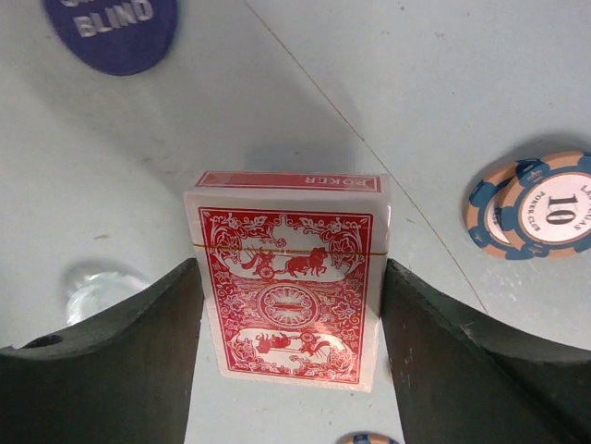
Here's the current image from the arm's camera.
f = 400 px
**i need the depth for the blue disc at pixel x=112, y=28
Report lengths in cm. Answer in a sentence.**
I'd estimate 13.4 centimetres.

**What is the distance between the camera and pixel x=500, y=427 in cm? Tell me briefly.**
6.4 centimetres or so.

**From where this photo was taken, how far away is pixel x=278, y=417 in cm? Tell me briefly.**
Maybe 22.6 centimetres.

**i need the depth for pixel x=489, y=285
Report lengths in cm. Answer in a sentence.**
That's 16.1 centimetres.

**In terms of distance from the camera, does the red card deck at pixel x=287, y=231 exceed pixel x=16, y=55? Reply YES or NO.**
NO

